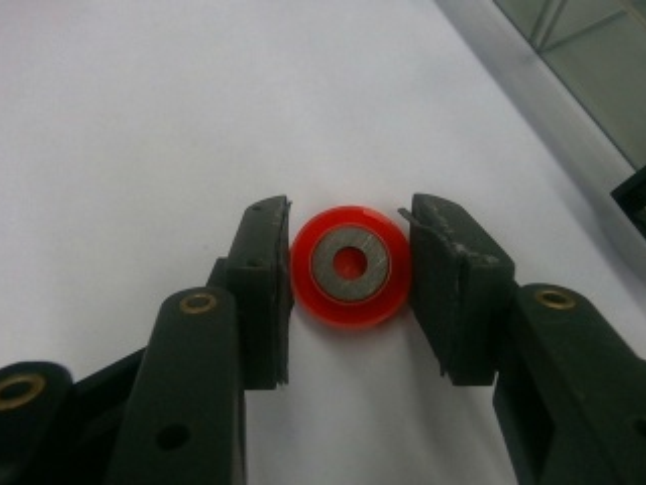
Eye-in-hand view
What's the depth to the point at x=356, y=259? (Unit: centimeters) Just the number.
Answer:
9.1
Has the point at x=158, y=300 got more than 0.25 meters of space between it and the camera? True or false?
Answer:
False.
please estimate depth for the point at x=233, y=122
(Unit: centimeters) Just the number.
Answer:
12.9
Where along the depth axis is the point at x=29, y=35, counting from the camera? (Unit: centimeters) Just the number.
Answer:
14.9
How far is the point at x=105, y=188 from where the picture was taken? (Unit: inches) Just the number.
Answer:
5.0
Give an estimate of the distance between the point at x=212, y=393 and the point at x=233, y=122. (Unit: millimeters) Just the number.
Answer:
94
